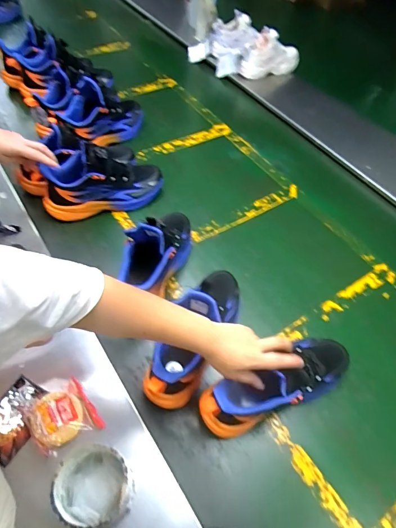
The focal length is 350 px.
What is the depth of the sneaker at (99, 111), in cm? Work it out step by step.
Edges: (70, 98), (136, 133)
True size across the view ≈ 19.0 cm
Apparent size = √((136 - 70)² + (133 - 98)²) = 75 px
Distance = focal length × true size / apparent size = 350 × 19.0 / 75 = 88.7 cm
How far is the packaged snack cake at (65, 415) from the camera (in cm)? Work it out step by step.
Edges: (33, 440), (92, 403)
True size across the view ≈ 10.2 cm
Apparent size = √((92 - 33)² + (440 - 403)²) = 70 px
Distance = focal length × true size / apparent size = 350 × 10.2 / 70 = 51.0 cm
